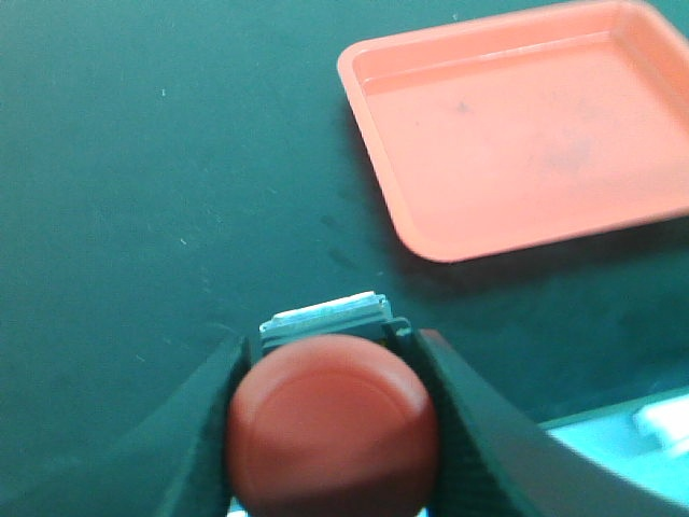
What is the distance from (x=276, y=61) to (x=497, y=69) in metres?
0.23

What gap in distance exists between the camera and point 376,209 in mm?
447

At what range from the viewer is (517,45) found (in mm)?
552

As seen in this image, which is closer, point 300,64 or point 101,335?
point 101,335

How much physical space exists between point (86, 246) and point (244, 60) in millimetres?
257

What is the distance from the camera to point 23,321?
15.60 inches

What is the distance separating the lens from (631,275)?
408 mm

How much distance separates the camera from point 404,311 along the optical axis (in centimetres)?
39.3

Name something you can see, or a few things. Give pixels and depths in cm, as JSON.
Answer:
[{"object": "red-capped mushroom-head push-button switch", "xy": [331, 430], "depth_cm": 8.7}, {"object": "black bench", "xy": [141, 194], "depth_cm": 46.2}, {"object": "shallow red rectangular plastic tray", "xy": [528, 120], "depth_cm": 50.0}]

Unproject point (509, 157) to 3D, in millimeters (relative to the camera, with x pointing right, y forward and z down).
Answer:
(155, 474, -69)

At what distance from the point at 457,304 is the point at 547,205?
0.403 ft

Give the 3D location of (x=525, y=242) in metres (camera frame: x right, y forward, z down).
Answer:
(0.139, 0.388, 0.005)

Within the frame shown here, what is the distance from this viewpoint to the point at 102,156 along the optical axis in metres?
0.49

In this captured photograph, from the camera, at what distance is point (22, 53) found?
58.0 centimetres

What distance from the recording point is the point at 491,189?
453 mm

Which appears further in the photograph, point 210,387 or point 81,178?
point 81,178

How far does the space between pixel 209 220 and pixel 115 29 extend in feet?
1.00

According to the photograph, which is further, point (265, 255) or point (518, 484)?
point (265, 255)
